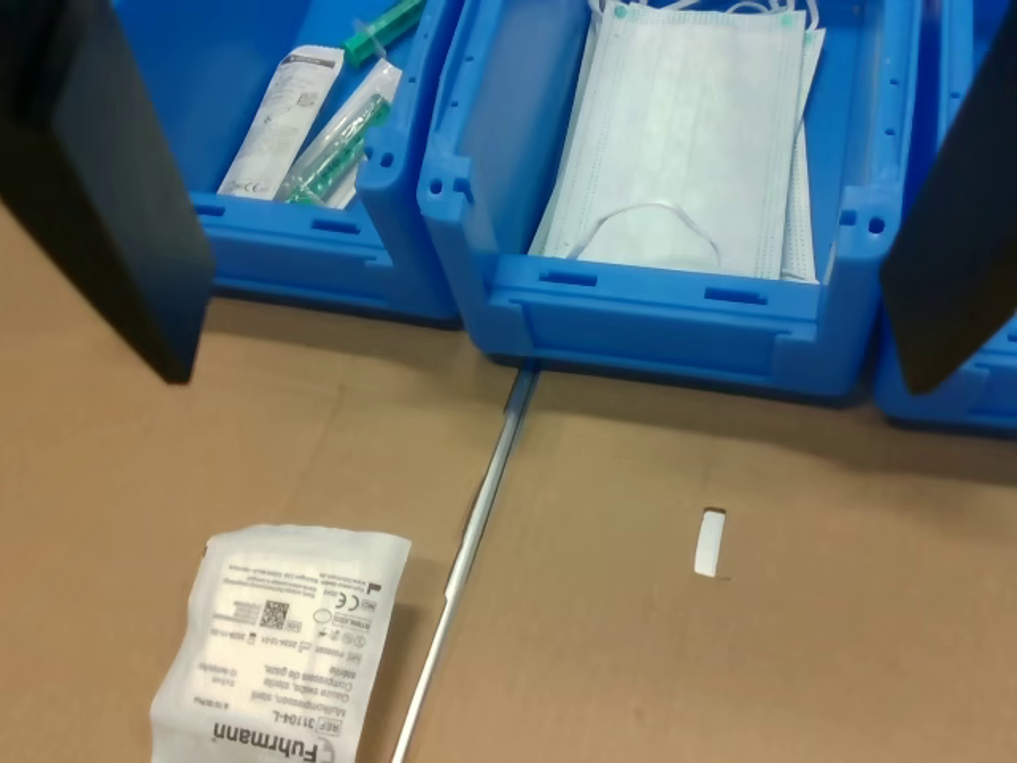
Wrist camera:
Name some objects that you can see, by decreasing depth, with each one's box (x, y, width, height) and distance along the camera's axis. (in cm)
white gauze packet: [218, 46, 125, 154], 49.5 cm
packaged green syringe: [275, 60, 127, 147], 47.1 cm
blue plastic bin: [116, 0, 346, 324], 46.3 cm
white face mask: [545, 3, 259, 275], 43.2 cm
white face mask: [780, 30, 45, 253], 40.2 cm
blue plastic bin: [418, 0, 502, 397], 36.9 cm
blue plastic bin: [876, 0, 141, 434], 33.4 cm
white gauze packet: [151, 526, 259, 237], 31.4 cm

